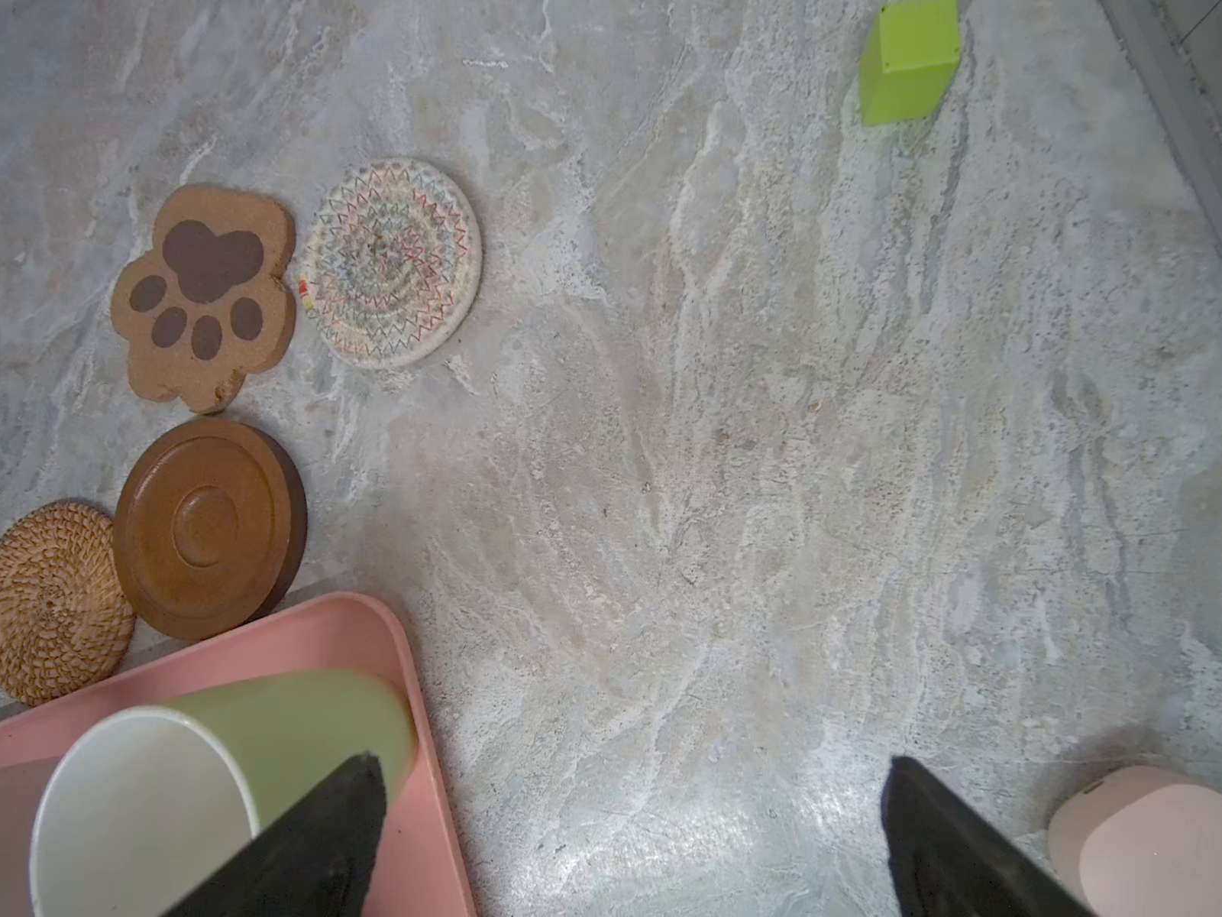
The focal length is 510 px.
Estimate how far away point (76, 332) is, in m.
0.316
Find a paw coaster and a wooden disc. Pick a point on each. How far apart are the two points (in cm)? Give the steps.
Paw coaster: pixel (200, 297), depth ≈ 29.6 cm
Wooden disc: pixel (211, 510), depth ≈ 28.3 cm
Difference across the image ≈ 11.5 cm
Depth difference = 29.6 - 28.3 = 1.3 cm
Straight-line distance = √(difference across the image² + depth difference²) = √(11.5² + 1.3²) = 11.6 cm
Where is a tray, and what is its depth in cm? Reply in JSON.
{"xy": [337, 632], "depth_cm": 26.4}
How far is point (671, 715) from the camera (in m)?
0.237
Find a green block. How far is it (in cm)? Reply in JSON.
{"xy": [913, 49], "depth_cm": 21.7}
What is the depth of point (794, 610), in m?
0.233
